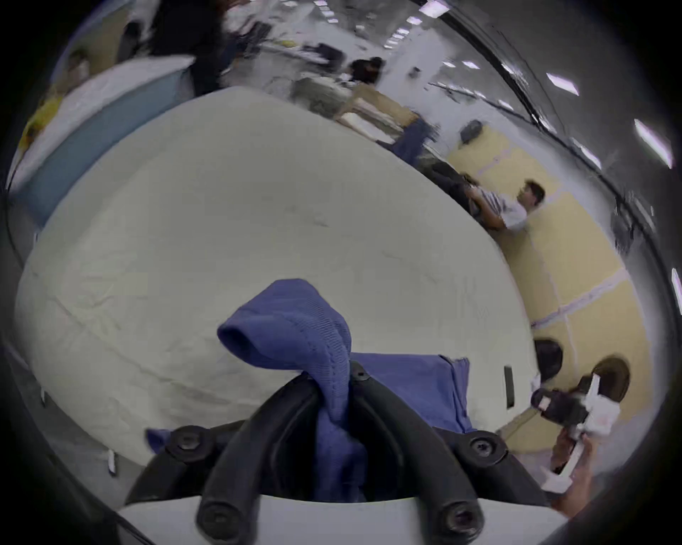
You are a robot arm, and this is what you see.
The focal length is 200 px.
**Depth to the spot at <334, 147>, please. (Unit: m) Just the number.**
0.618

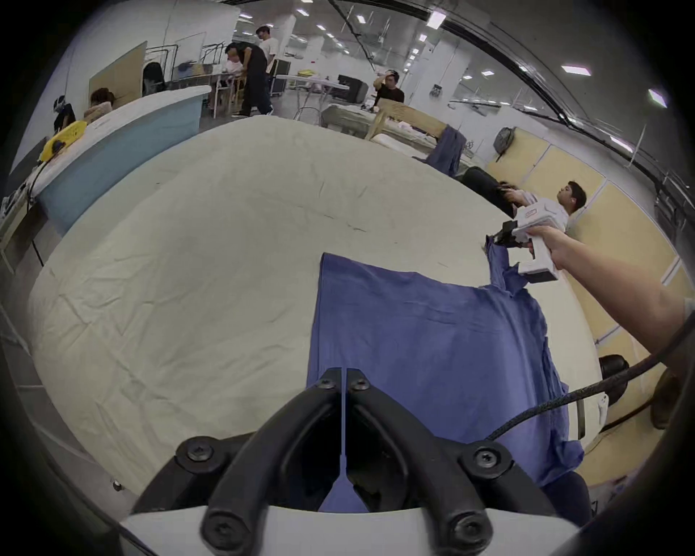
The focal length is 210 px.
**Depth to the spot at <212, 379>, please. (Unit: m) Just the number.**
0.153

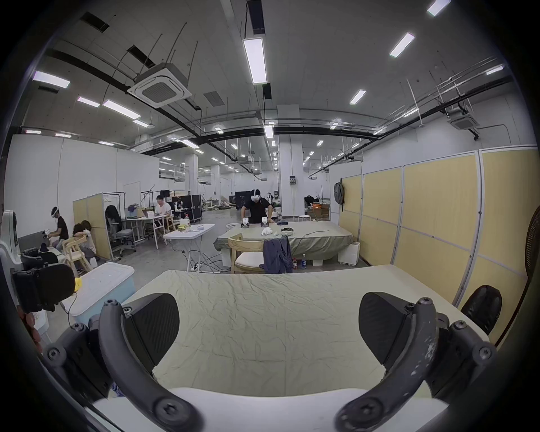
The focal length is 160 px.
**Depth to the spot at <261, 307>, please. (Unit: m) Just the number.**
0.785

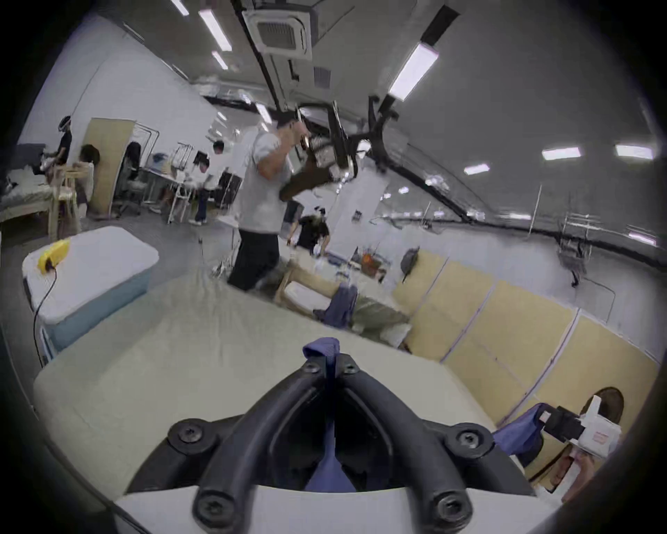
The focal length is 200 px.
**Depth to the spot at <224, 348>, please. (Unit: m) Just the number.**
0.632

